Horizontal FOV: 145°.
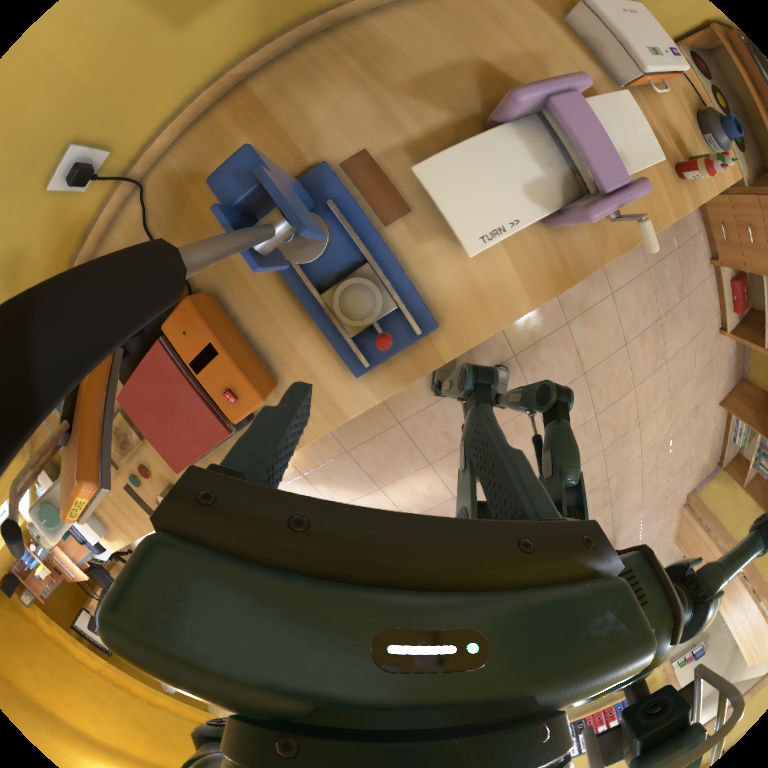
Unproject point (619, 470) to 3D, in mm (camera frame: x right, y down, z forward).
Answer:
(1601, 588, 1568)

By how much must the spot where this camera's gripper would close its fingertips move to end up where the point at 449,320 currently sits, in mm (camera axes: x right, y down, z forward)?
(93, -112, 290)

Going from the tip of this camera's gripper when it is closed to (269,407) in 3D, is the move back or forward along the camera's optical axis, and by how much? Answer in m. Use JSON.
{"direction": "back", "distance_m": 0.036}

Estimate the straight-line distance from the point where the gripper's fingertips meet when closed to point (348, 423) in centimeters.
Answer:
130.7

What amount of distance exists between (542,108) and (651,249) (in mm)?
230

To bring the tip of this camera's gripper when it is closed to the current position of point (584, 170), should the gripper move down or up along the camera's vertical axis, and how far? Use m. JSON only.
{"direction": "up", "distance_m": 0.296}

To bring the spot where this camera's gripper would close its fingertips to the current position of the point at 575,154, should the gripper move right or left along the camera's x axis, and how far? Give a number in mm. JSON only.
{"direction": "right", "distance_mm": 244}

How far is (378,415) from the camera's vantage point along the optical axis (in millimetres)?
1416

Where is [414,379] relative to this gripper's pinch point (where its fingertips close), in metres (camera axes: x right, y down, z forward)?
(0.043, -0.024, 0.328)

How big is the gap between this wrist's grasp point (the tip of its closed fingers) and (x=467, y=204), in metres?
0.311

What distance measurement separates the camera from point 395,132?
1.086 ft

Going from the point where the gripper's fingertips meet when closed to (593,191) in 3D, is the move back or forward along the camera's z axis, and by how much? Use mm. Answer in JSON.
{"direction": "forward", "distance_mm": 126}

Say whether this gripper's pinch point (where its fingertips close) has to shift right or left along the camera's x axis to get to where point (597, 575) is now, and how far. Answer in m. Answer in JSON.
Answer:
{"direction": "right", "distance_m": 0.046}

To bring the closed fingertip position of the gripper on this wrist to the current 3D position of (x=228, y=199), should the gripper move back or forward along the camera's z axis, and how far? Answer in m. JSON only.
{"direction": "forward", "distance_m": 0.059}

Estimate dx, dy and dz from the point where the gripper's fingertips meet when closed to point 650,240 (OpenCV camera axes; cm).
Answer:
(32.5, -19.4, 9.0)

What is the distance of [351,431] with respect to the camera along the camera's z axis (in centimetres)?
145.3

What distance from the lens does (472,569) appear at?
51 millimetres

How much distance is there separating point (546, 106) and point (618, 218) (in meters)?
0.177

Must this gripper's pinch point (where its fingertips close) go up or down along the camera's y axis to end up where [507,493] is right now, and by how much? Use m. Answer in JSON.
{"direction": "down", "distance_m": 0.024}
